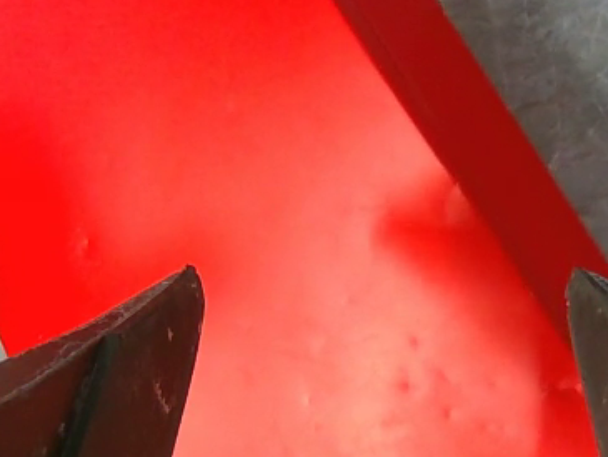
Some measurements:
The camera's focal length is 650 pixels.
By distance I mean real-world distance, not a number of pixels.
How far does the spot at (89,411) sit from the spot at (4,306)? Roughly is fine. 21 cm
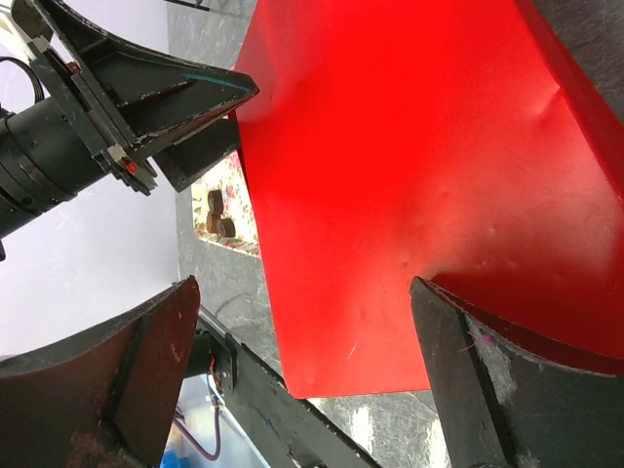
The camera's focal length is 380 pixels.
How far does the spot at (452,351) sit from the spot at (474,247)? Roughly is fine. 4 cm
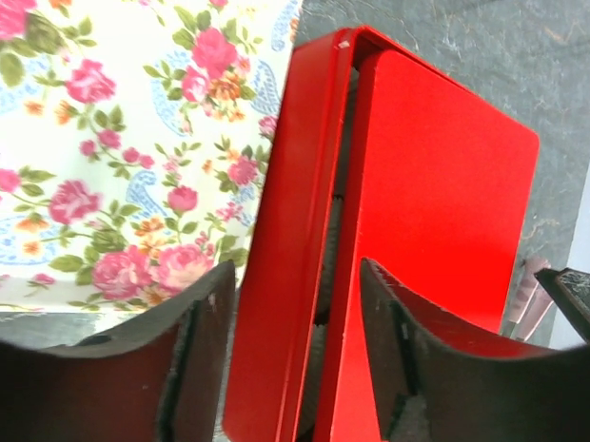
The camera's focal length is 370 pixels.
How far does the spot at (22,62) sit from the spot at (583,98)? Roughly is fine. 72 cm
